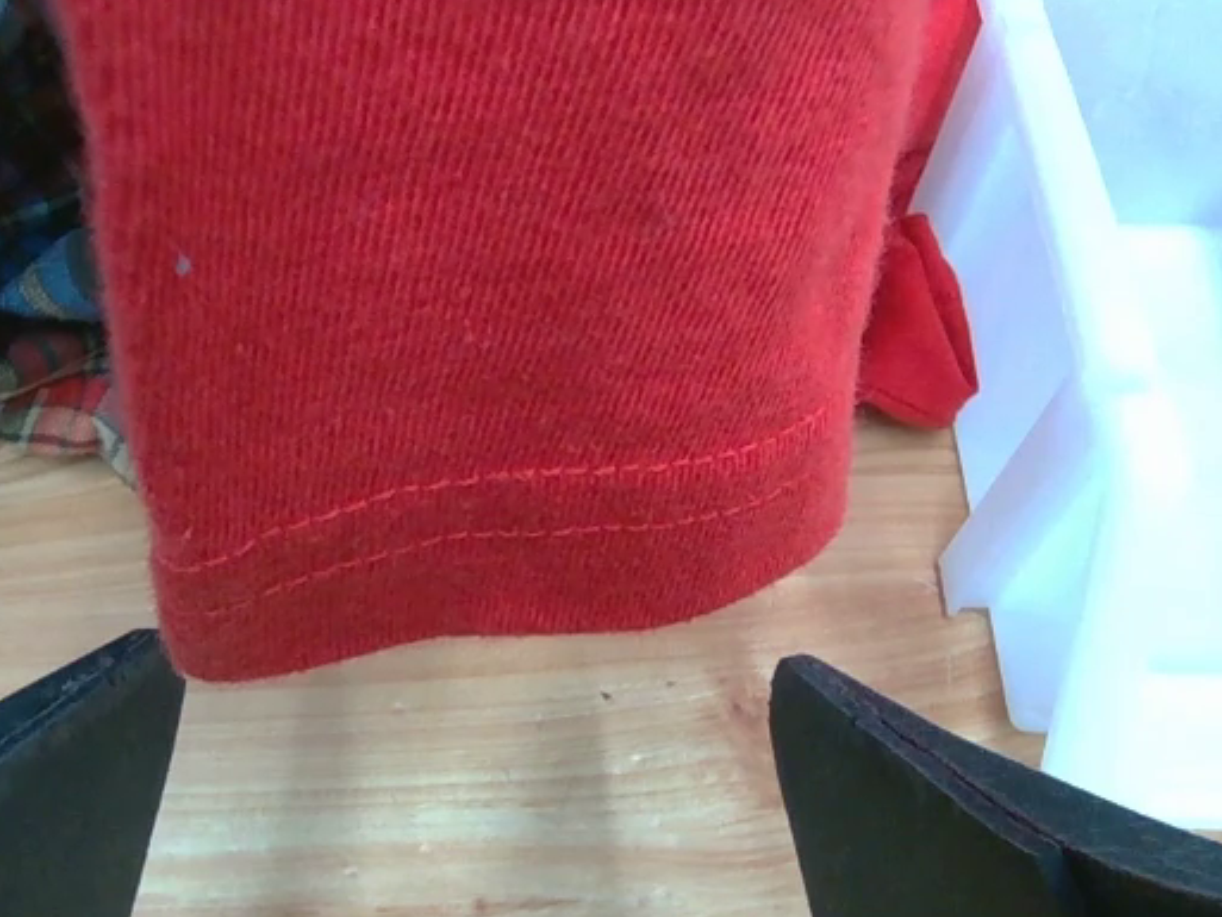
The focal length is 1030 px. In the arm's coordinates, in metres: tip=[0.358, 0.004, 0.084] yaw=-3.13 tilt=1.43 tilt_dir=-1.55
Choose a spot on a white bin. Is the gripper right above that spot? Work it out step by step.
White bin: pixel (1194, 196)
Going straight down, the gripper lands at: (503, 820)
Gap right in the image ≈ 0.181 m
Gap up in the image ≈ 0.156 m
Image right, in the arm's axes = (cos(yaw), sin(yaw)) = (cos(-3.13), sin(-3.13)) = (-1.000, -0.012)
Image up, in the arm's axes = (-sin(yaw), cos(yaw)) = (0.012, -1.000)
Move = gap right * image right + gap up * image up = 0.181 * (-1.000, -0.012) + 0.156 * (0.012, -1.000) = (-0.179, -0.158) m
Target = tip + move = (0.358, 0.004) + (-0.179, -0.158) = (0.179, -0.154) m
Distance to move = sqrt((-0.179)^2 + (-0.158)^2) = 0.239 m
Lined up (within 0.02 m)? 0.239 >= 0.02, so no
